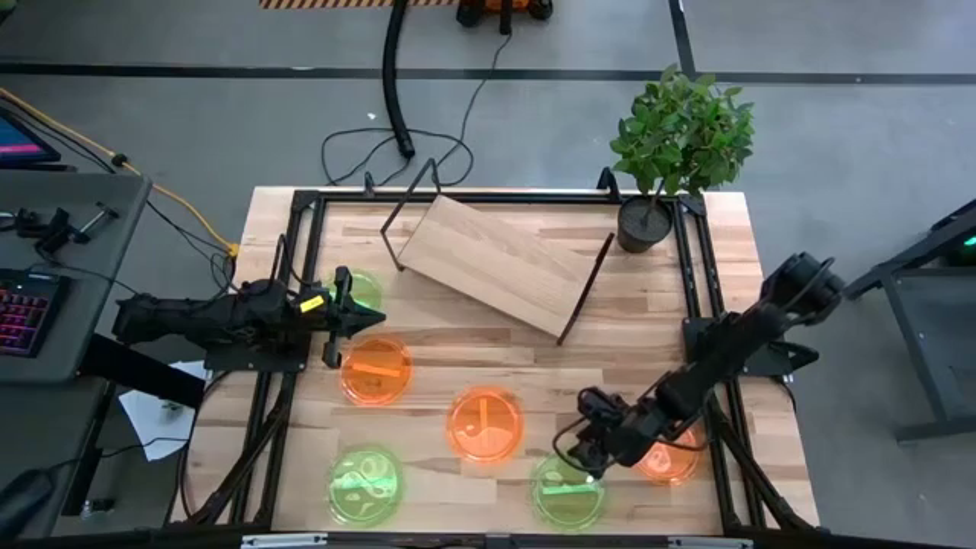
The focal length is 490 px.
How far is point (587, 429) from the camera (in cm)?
92.5
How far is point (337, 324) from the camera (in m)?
0.854
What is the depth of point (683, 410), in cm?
74.4
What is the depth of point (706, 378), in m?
0.724
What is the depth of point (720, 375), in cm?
71.1
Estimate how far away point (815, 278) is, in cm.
66.2
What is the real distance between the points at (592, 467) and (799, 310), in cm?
39.7
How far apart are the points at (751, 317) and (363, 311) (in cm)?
62.3
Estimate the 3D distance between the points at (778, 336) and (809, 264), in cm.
11.0
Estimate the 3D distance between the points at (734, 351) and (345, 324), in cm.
62.2
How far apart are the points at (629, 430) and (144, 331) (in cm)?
87.3
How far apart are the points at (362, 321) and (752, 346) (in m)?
0.624
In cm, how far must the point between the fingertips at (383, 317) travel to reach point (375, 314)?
1.5
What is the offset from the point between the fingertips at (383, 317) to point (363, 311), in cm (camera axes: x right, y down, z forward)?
-3.4, -1.2, -0.8
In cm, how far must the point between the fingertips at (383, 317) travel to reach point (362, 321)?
3.8
